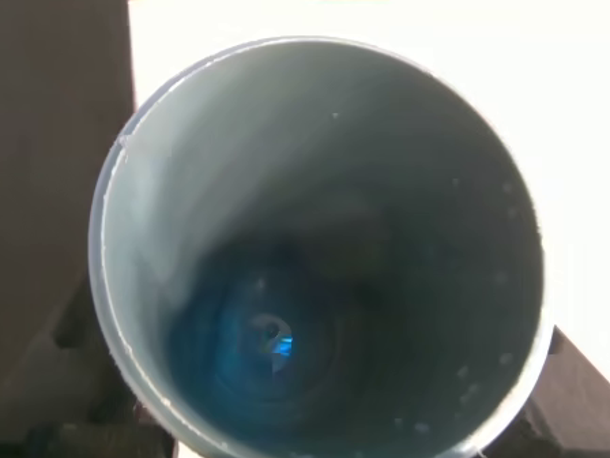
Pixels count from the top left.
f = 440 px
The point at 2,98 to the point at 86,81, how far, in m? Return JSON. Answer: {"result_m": 0.082}
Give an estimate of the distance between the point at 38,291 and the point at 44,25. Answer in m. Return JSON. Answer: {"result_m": 0.183}
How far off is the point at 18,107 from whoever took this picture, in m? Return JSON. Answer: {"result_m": 0.261}
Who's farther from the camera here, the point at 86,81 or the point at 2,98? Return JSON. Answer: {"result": "point at 86,81"}
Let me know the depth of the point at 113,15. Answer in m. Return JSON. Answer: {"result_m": 0.342}
